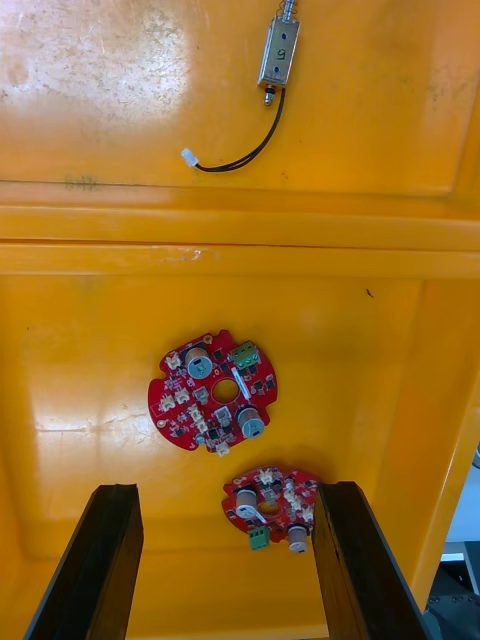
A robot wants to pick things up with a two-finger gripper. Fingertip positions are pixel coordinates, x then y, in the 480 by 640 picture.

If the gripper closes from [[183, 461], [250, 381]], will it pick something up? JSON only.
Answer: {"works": false, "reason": "slips"}

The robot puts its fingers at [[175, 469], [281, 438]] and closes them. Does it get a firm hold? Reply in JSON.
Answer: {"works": false, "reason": "slips"}

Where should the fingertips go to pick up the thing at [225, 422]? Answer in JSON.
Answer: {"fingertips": [[160, 439], [271, 406]]}

